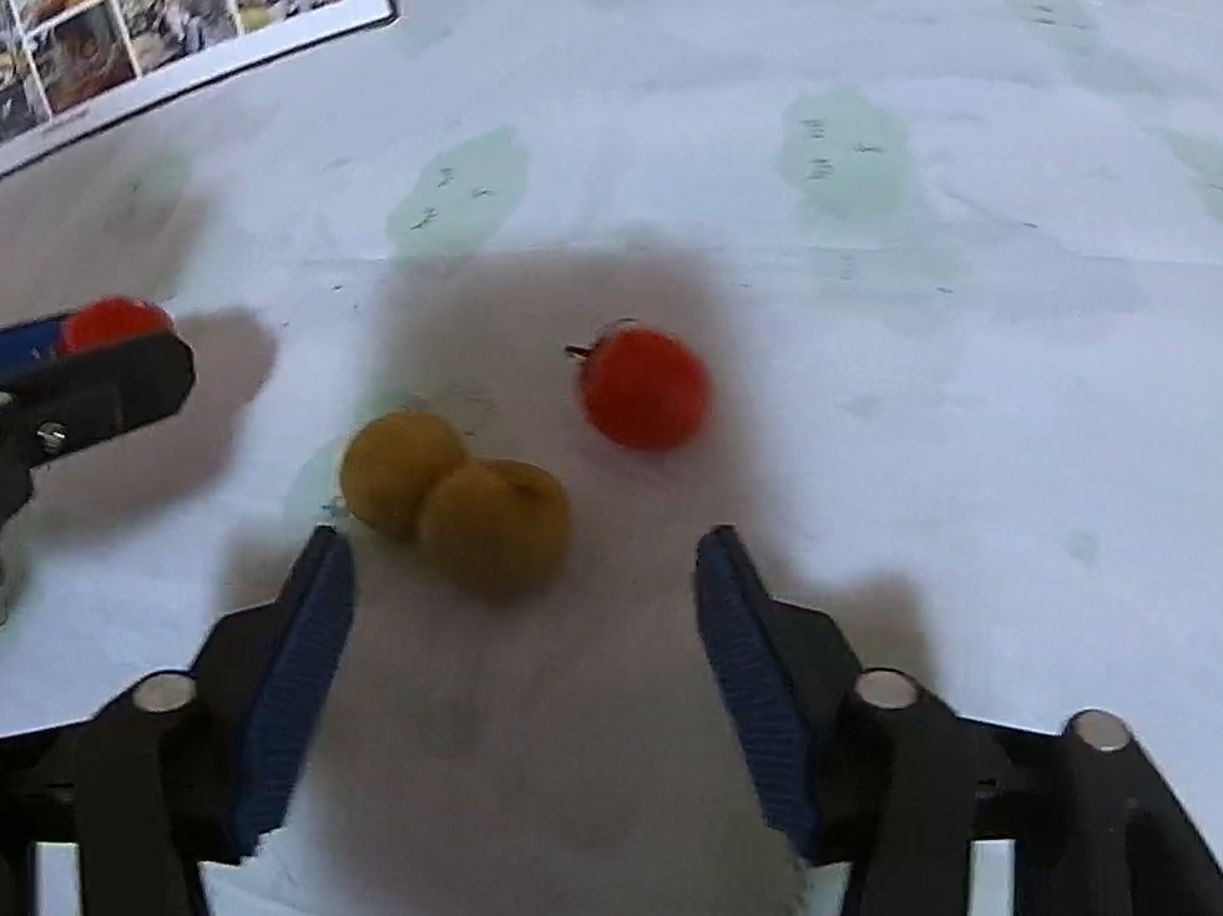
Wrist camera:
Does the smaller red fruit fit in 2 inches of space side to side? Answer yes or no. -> yes
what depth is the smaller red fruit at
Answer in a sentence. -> It's about 6.0 inches away.
